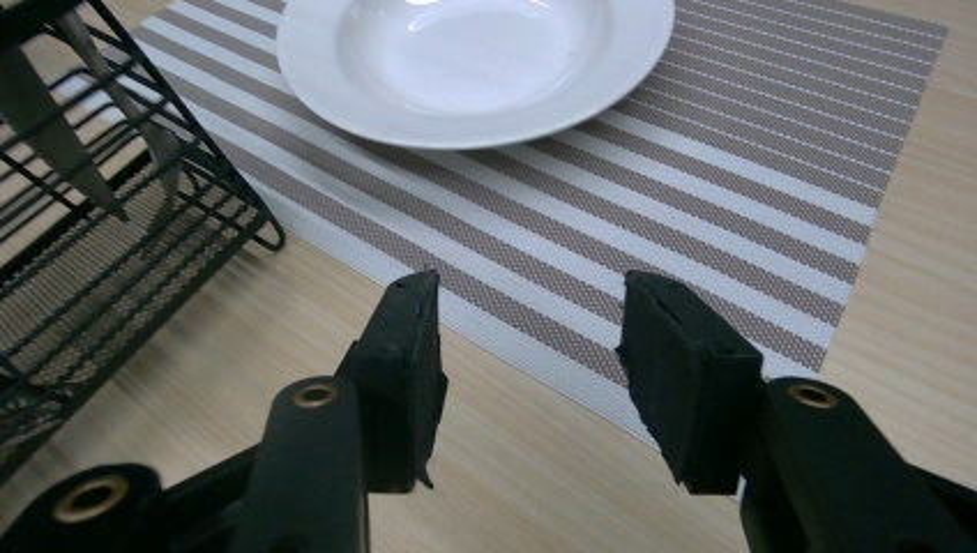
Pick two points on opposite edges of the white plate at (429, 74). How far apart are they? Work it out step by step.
Real size ≈ 17.6 cm
Edges: (284, 74), (646, 74)
Apparent size = 646 - 284 = 362 px
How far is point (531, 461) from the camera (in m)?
0.183
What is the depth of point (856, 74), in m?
0.270
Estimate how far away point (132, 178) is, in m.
0.266
